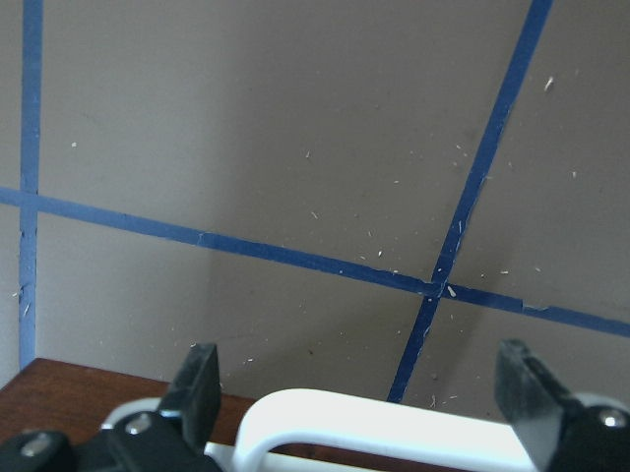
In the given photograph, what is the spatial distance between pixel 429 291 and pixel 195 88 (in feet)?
0.572

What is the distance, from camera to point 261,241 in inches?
10.44

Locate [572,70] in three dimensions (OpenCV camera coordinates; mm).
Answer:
(126, -83, 231)

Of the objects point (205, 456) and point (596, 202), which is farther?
point (596, 202)

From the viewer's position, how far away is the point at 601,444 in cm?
8.5

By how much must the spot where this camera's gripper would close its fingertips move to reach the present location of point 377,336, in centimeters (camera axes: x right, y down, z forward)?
(2.2, 2.5, 12.8)

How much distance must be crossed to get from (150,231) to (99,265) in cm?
3.9

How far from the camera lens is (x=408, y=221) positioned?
0.260m

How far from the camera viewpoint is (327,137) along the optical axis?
244mm

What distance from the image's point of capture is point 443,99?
23.7 cm

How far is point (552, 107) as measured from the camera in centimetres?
23.8

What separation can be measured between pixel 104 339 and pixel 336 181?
177mm

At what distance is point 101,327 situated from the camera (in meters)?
0.286

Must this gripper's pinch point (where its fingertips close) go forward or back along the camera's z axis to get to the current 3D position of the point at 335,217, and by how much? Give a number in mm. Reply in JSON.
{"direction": "forward", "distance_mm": 101}

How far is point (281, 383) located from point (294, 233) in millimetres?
105

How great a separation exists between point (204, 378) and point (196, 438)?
0.016m

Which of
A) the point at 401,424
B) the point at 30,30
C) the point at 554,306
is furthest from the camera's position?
the point at 554,306

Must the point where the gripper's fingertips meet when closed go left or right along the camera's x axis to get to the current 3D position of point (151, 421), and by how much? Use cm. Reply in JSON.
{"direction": "left", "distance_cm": 4.9}

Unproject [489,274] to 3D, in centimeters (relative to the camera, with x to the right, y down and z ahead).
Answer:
(9.8, 2.4, 27.1)

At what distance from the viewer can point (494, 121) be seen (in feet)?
0.790

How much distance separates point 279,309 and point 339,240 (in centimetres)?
5.8

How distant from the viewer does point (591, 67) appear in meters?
0.231

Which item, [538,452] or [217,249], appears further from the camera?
[217,249]

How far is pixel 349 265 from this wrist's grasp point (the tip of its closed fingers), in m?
0.113

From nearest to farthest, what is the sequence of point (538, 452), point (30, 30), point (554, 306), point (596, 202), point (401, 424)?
1. point (538, 452)
2. point (401, 424)
3. point (30, 30)
4. point (596, 202)
5. point (554, 306)

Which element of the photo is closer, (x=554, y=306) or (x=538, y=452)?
(x=538, y=452)

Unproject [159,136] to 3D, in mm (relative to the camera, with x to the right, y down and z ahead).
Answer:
(-87, -52, 245)
